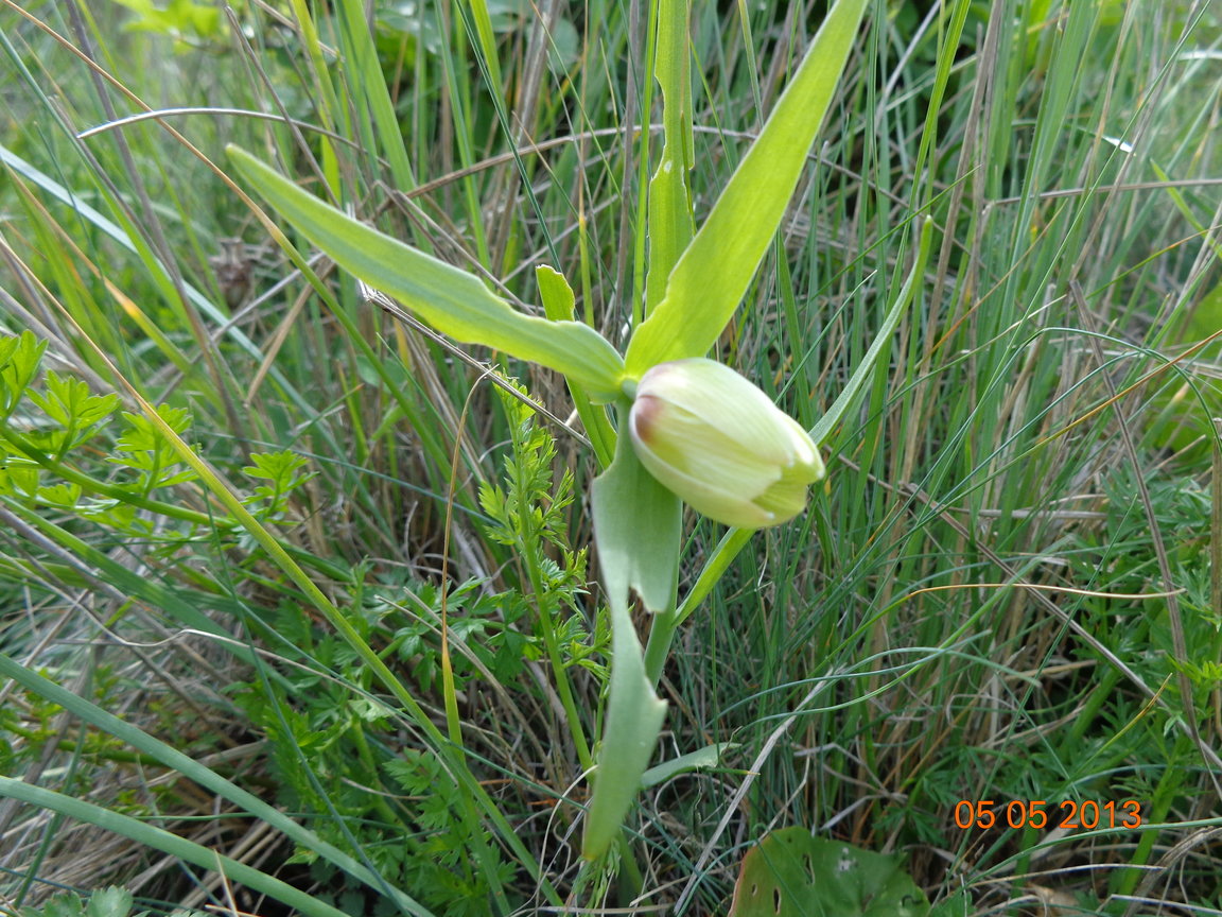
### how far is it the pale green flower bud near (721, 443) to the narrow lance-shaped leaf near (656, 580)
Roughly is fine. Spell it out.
three centimetres

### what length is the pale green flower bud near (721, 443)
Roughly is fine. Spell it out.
four centimetres

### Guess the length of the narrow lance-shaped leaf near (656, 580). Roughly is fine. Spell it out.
eight centimetres

